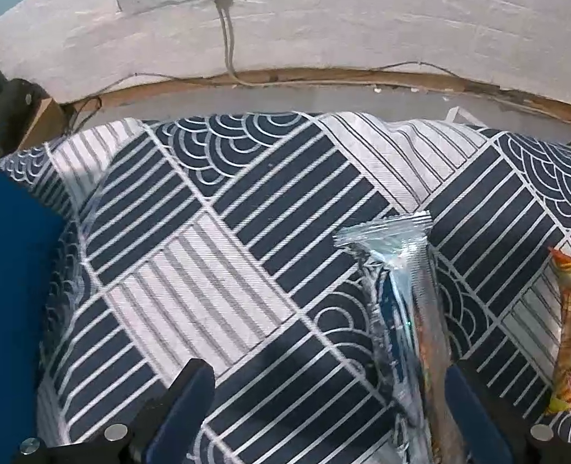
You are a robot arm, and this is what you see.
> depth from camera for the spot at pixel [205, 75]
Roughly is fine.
746 millimetres
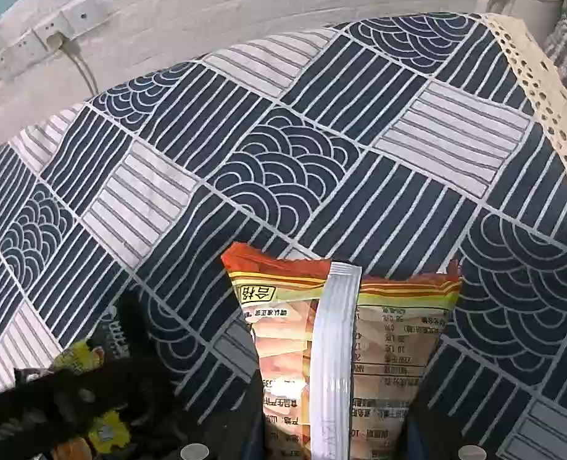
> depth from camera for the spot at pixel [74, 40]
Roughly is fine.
682 millimetres
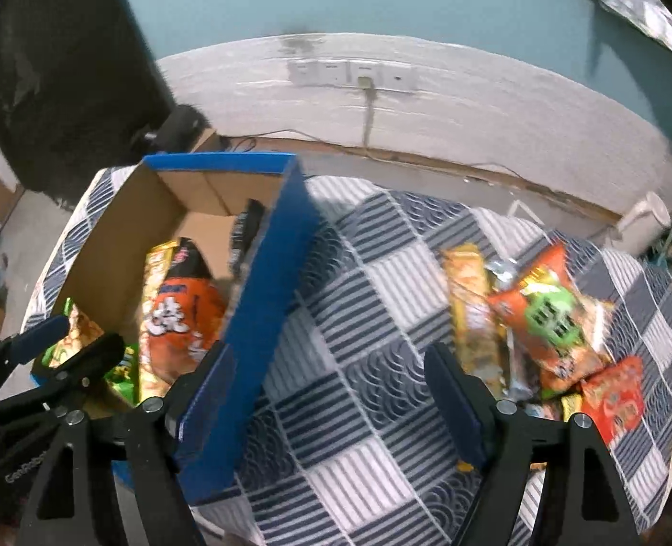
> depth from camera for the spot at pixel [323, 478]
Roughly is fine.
216 millimetres
